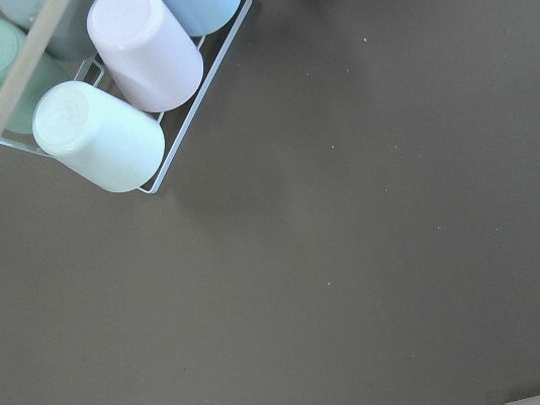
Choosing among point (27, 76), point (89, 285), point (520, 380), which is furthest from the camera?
point (89, 285)

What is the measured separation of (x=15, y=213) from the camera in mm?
496

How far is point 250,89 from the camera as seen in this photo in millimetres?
472

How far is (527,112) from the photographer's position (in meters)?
0.442

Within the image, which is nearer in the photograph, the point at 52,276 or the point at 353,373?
the point at 353,373

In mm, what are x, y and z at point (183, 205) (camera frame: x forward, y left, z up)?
(477, 88, -3)

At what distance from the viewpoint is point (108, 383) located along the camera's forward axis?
1.570ft

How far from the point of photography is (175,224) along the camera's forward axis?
477mm

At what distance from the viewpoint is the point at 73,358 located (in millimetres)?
483

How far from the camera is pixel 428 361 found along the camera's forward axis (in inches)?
17.52

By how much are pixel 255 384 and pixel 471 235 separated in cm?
25.1

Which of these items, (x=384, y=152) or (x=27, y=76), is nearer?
(x=27, y=76)

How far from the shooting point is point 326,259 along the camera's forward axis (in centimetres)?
45.9

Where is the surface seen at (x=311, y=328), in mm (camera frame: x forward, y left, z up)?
(458, -40, -122)

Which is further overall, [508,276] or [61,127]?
[508,276]

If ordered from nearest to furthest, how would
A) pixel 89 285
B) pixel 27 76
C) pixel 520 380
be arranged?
pixel 27 76 → pixel 520 380 → pixel 89 285

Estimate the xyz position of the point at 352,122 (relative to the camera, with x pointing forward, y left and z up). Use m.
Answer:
(0.460, -0.080, 0.078)

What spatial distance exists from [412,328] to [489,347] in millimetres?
71

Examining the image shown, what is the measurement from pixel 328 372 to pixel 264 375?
6.2 centimetres

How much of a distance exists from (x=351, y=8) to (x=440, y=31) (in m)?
0.088

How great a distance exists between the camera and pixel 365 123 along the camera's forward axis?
0.458 m

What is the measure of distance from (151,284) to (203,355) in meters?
0.089

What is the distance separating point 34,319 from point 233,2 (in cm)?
37.5
